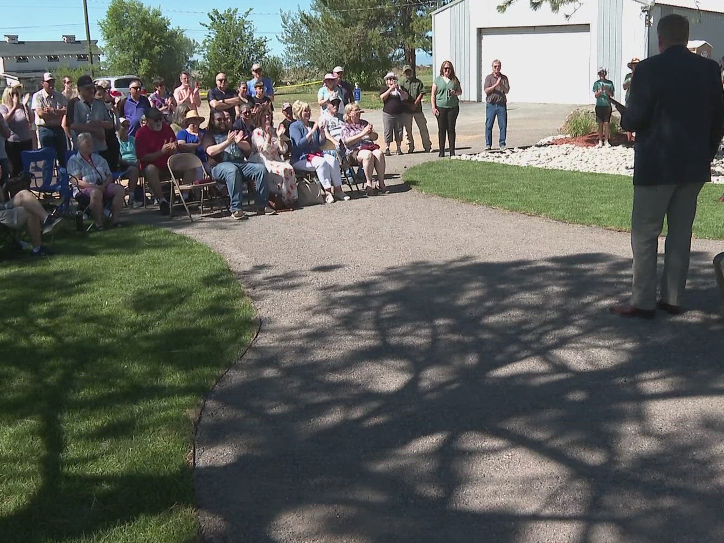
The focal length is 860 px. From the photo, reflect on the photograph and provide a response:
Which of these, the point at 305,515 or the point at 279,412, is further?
the point at 279,412

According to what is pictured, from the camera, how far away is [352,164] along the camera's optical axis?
12.3 metres

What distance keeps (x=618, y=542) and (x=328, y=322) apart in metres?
3.22

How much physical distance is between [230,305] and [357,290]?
103 centimetres

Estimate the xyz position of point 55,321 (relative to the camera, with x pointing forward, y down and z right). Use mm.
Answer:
(6424, 364, -2240)

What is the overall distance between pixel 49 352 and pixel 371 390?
2.26 meters

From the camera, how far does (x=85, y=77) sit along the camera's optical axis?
1180cm

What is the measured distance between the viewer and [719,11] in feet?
99.6

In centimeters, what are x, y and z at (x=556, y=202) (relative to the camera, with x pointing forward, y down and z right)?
(1034, -84, 236)

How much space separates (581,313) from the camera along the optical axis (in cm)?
605

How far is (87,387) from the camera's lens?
5.13 meters

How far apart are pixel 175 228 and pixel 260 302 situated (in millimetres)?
3687

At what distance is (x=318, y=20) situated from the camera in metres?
45.2

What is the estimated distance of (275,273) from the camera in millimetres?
7742

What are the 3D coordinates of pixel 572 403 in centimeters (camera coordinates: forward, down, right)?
(461, 72, 114)

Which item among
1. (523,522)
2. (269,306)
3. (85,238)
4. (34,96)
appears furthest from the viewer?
(34,96)

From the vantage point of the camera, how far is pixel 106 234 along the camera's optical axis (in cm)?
963

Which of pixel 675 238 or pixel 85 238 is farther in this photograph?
pixel 85 238

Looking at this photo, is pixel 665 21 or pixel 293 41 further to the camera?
pixel 293 41

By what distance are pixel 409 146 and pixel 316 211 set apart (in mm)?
6223

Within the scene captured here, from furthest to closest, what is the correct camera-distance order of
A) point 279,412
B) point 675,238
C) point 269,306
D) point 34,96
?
1. point 34,96
2. point 269,306
3. point 675,238
4. point 279,412

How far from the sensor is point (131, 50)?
62.0 metres

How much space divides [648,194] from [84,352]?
3.81 meters
